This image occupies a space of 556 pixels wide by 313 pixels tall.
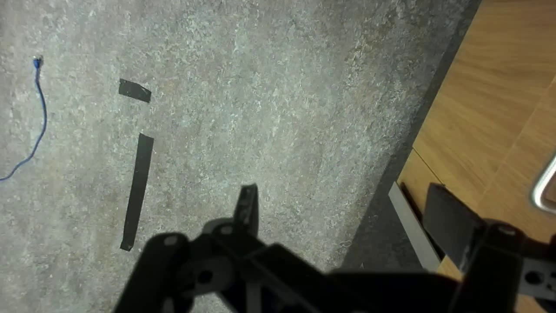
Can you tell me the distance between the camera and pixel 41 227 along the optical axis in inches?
50.20

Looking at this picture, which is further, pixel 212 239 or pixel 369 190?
pixel 369 190

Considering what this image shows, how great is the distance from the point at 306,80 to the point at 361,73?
0.162 metres

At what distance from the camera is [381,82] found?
3.081 ft

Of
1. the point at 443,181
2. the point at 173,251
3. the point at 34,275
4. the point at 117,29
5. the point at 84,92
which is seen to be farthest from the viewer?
the point at 34,275

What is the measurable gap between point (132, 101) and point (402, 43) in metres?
0.841

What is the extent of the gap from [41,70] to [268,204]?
847 millimetres

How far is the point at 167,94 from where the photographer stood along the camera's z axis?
1.009 meters

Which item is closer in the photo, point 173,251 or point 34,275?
point 173,251

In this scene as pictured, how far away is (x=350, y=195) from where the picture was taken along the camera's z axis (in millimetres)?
1100

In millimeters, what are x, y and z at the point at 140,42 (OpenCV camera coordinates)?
(-412, -342, 947)

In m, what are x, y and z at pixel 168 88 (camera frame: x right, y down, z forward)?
(-0.349, -0.218, 1.001)

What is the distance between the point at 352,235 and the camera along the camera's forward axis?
3.820ft

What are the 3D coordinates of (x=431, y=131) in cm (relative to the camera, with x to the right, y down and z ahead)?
(37.7, -6.5, 79.5)

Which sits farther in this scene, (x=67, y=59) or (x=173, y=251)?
(x=67, y=59)

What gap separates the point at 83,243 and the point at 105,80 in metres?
0.702

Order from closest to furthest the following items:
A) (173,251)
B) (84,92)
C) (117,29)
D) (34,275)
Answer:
(173,251), (117,29), (84,92), (34,275)

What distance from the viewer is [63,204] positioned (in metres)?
1.218

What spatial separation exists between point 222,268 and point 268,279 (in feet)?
0.113

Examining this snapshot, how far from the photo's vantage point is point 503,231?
4.50 inches

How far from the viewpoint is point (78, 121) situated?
1.068 m

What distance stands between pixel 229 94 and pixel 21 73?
66.4cm

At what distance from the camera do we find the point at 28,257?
135.2cm
